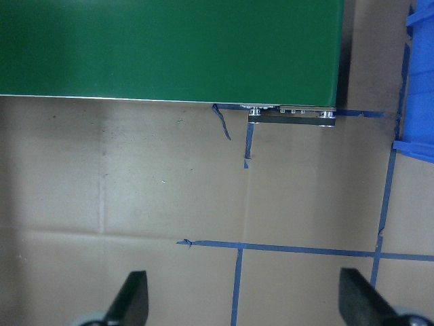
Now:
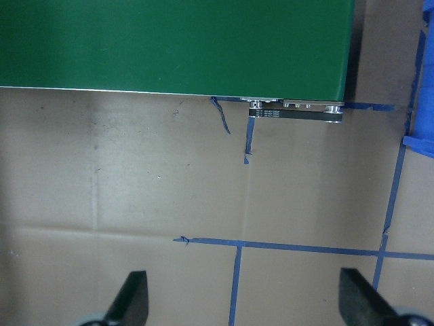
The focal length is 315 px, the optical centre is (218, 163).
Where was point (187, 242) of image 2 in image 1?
[190, 244]
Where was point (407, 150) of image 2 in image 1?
[397, 154]
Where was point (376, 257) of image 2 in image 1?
[372, 258]
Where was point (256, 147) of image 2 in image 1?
[255, 152]
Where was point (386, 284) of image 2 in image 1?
[383, 285]
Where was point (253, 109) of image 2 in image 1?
[252, 116]
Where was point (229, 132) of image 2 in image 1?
[230, 138]
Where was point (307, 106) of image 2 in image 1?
[302, 112]
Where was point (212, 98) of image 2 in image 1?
[213, 106]
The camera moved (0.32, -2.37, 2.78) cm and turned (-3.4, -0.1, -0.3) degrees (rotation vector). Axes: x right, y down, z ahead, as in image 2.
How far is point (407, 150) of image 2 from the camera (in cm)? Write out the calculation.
Match in image 1: (397, 154)
Lens distortion: small
Without the rotation = (397, 154) rotated by (3.4, 0.1, 0.3) degrees = (398, 136)
Parallax in y = 136 − 150 = -14 px
Pixels from centre = 136 − 163 = -27 px
Depth = (focal length × move down − pixels from centre × move ahead) ÷ parallax = (315 × (-2.37) − (-27) × 2.78) ÷ (-14) = (-746.55 − (-75.06)) ÷ (-14) = -671.49 ÷ (-14) = 48.0 cm
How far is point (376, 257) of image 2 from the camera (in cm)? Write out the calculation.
Match in image 1: (372, 258)
Lens distortion: small
Without the rotation = (372, 258) rotated by (3.4, 0.1, 0.3) degrees = (370, 239)
Parallax in y = 239 − 257 = -18 px
Pixels from centre = 239 − 163 = 76 px
Depth = (focal length × move down − pixels from centre × move ahead) ÷ parallax = (315 × (-2.37) − 76 × 2.78) ÷ (-18) = (-746.55 − 211.28) ÷ (-18) = -957.83 ÷ (-18) = 53.2 cm
